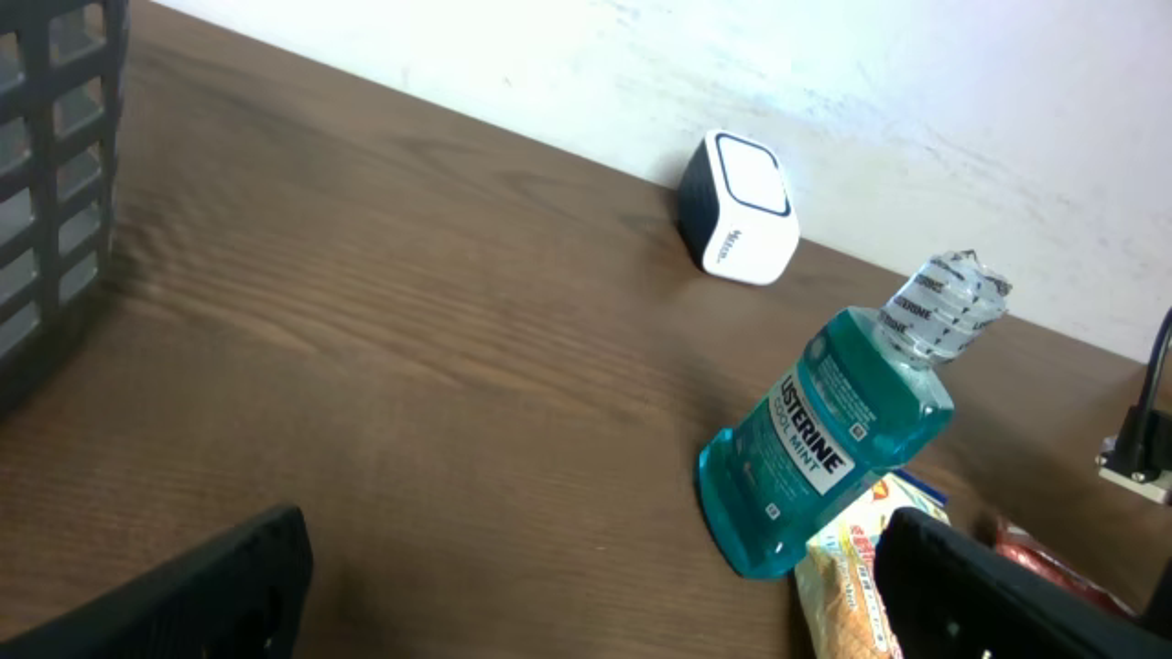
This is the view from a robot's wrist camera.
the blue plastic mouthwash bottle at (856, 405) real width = 0.06 m
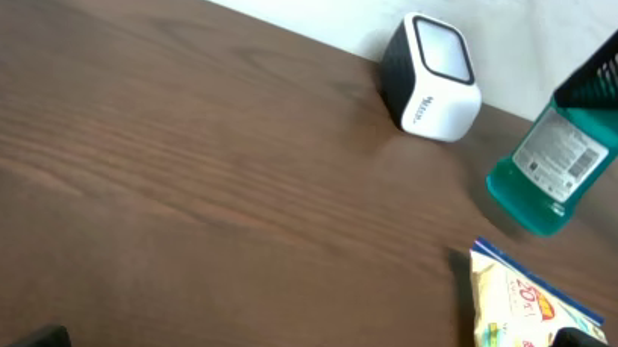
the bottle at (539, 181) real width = 0.06 m
